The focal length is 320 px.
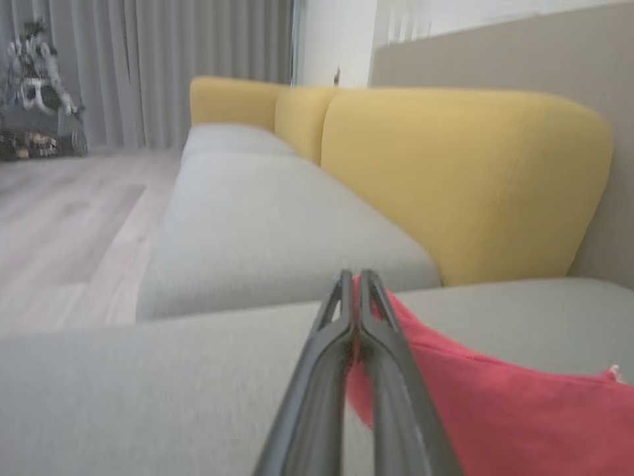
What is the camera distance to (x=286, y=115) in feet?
7.230

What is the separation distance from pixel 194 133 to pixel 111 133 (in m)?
1.658

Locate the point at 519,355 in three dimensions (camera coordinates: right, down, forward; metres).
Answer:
(0.222, 0.129, 0.325)

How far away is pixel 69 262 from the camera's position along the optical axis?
1.219 metres

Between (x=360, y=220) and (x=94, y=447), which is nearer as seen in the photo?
(x=94, y=447)

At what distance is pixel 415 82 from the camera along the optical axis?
1.341m

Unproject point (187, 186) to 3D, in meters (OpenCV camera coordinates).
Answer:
(-0.363, -0.144, 0.964)

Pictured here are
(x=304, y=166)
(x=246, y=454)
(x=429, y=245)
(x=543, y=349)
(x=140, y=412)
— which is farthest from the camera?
(x=304, y=166)

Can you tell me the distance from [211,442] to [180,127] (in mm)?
3626

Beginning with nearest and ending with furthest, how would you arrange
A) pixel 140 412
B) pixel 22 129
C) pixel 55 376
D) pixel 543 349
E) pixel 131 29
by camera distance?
1. pixel 140 412
2. pixel 55 376
3. pixel 543 349
4. pixel 22 129
5. pixel 131 29

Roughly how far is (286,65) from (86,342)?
3.633 m

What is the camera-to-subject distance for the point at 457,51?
108.3cm

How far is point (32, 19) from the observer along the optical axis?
2.771 metres

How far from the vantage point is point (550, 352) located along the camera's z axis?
332 millimetres

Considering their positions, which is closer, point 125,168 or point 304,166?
point 304,166

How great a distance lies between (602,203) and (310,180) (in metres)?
0.792

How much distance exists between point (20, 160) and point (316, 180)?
2.590 meters

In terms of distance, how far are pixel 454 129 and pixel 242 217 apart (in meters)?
0.494

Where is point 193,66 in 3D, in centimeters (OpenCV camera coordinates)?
(-116.4, -162.4, 323.1)

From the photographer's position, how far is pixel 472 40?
1014 mm

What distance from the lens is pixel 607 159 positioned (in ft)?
1.928

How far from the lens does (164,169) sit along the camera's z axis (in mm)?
2613

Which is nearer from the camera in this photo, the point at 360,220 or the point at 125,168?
the point at 360,220
